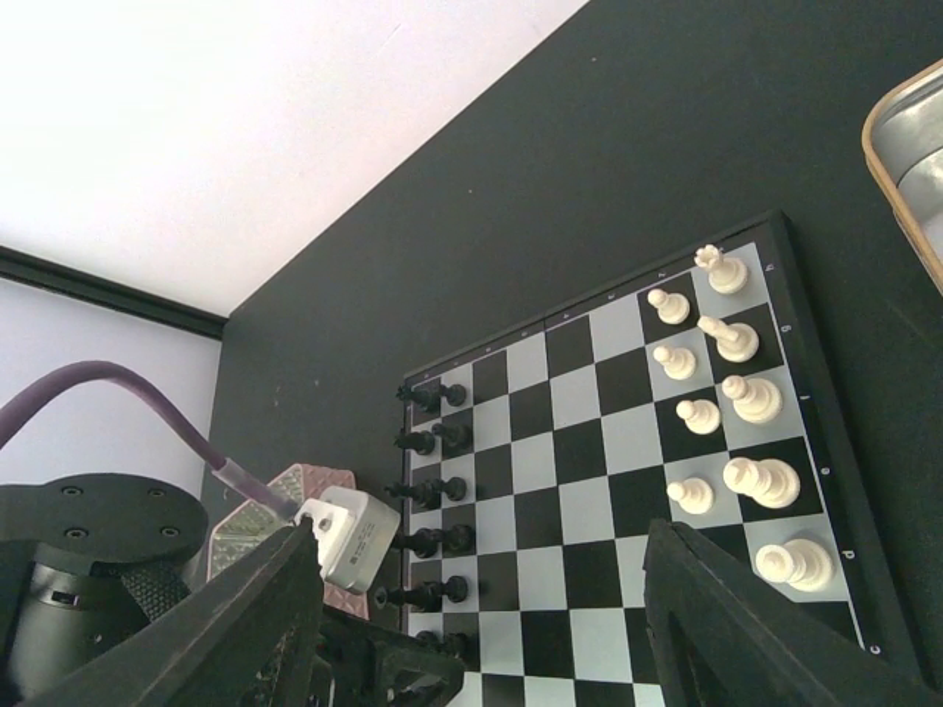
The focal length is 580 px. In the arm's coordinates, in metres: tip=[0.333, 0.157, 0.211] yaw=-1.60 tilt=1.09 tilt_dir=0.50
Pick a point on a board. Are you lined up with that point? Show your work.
Board: at (581, 445)
Going straight down, the gripper lands at: (818, 586)
Error right in the image ≈ -0.104 m
Error up in the image ≈ 0.075 m
Image right, in the arm's axes = (cos(yaw), sin(yaw)) = (cos(-1.60), sin(-1.60)) = (-0.029, -1.000)
Image up, in the arm's axes = (-sin(yaw), cos(yaw)) = (1.000, -0.029)
Move = error right * image right + error up * image up = -0.104 * (-0.029, -1.000) + 0.075 * (1.000, -0.029) = (0.078, 0.102) m
Target = tip + move = (0.333, 0.157) + (0.078, 0.102) = (0.411, 0.259) m
Length of the move = sqrt(0.078^2 + 0.102^2) = 0.128 m
Lined up (within 0.02 m)? 0.128 >= 0.02, so no
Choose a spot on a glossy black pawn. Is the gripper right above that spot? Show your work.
Glossy black pawn: at (423, 597)
Going straight down, the gripper lands at: (818, 586)
Error right in the image ≈ -0.223 m
Error up in the image ≈ 0.000 m
Image right, in the arm's axes = (cos(yaw), sin(yaw)) = (cos(-1.60), sin(-1.60)) = (-0.029, -1.000)
Image up, in the arm's axes = (-sin(yaw), cos(yaw)) = (1.000, -0.029)
Move = error right * image right + error up * image up = -0.223 * (-0.029, -1.000) + 0.000 * (1.000, -0.029) = (0.006, 0.223) m
Target = tip + move = (0.333, 0.157) + (0.006, 0.223) = (0.339, 0.380) m
Length of the move = sqrt(0.006^2 + 0.223^2) = 0.223 m
Lined up (within 0.02 m)? 0.223 >= 0.02, so no
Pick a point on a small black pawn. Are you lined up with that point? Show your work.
Small black pawn: at (420, 442)
Going straight down, the gripper lands at: (818, 586)
Error right in the image ≈ -0.227 m
Error up in the image ≈ 0.099 m
Image right, in the arm's axes = (cos(yaw), sin(yaw)) = (cos(-1.60), sin(-1.60)) = (-0.029, -1.000)
Image up, in the arm's axes = (-sin(yaw), cos(yaw)) = (1.000, -0.029)
Move = error right * image right + error up * image up = -0.227 * (-0.029, -1.000) + 0.099 * (1.000, -0.029) = (0.106, 0.224) m
Target = tip + move = (0.333, 0.157) + (0.106, 0.224) = (0.439, 0.381) m
Length of the move = sqrt(0.106^2 + 0.224^2) = 0.248 m
Lined up (within 0.02 m)? 0.248 >= 0.02, so no
